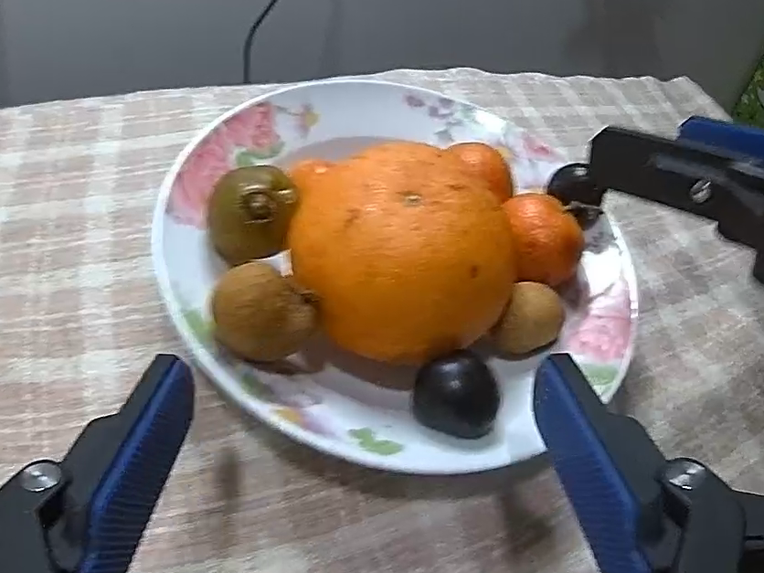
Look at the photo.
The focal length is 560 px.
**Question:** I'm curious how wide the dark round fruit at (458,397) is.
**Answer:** 2.4 cm

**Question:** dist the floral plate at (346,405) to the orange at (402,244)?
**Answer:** 5.0 cm

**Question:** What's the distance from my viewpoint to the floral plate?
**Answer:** 15.6 cm

